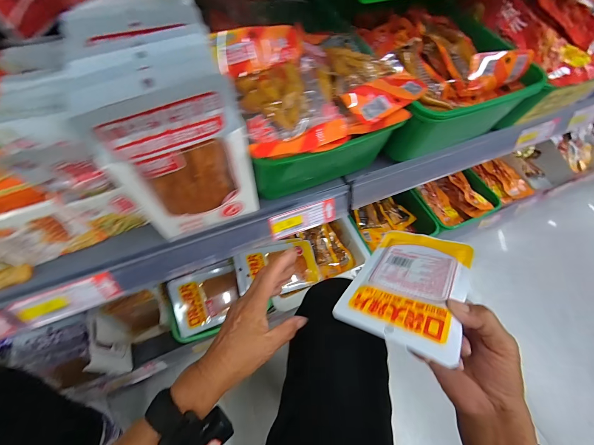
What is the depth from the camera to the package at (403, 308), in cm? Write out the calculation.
Edges: (334, 305), (460, 360)
True span parallel to the image plane ~ 15.1 cm
Span in the image = sqrt((460 - 334)**2 + (360 - 305)**2) = 137 px
Focal length ~ 260 px
Distance = focal length * true span / span in the image = 260 * 15.1 / 137 = 28.7 cm
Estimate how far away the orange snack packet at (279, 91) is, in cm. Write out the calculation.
Edges: (258, 26), (302, 153)
True span parallel to the image plane ~ 14.1 cm
Span in the image = sqrt((302 - 258)**2 + (153 - 26)**2) = 134 px
Distance = focal length * true span / span in the image = 260 * 14.1 / 134 = 27.4 cm
